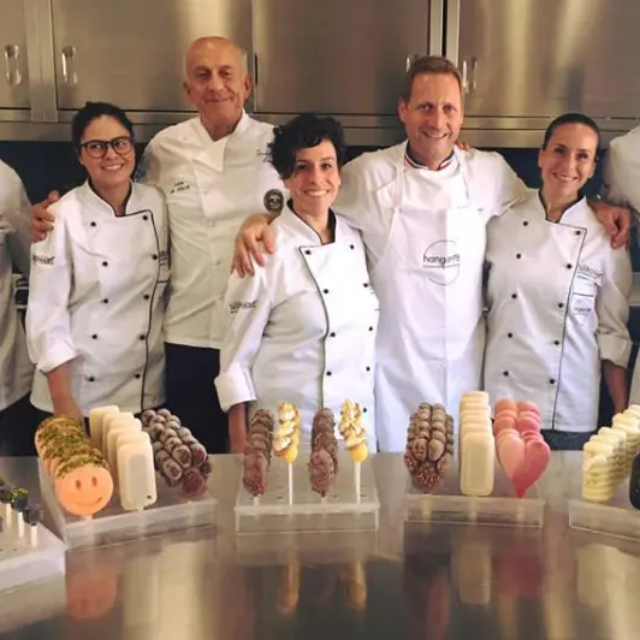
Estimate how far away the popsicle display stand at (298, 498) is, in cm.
131.9
